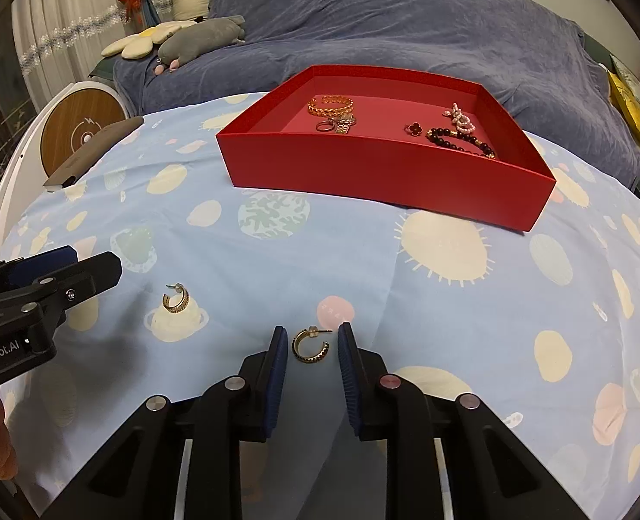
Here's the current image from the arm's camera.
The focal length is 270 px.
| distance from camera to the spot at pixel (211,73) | 71.0 centimeters. |
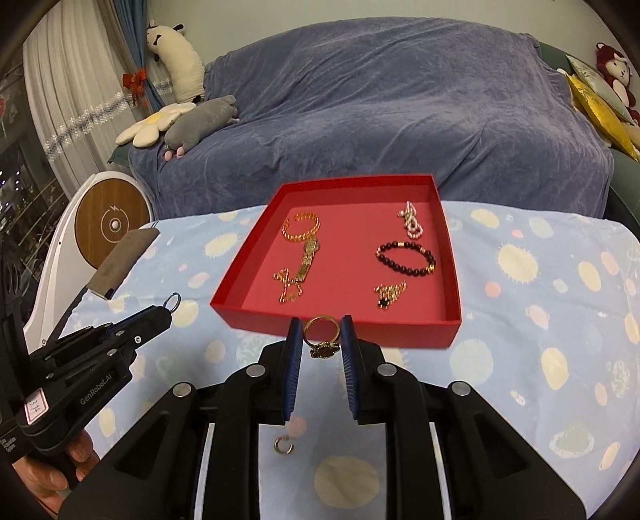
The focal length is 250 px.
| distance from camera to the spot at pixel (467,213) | 32.1 centimeters. |
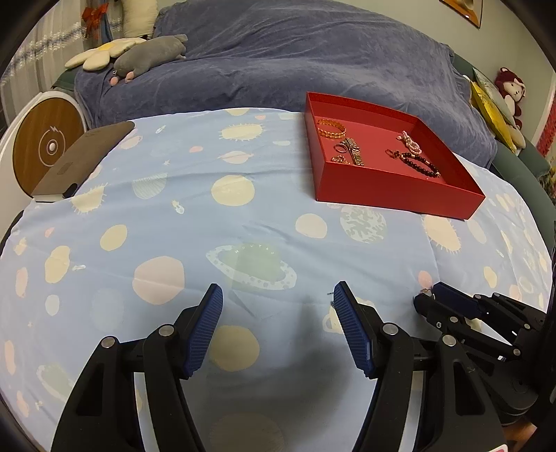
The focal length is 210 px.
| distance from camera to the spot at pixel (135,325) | 12.7 centimeters. |
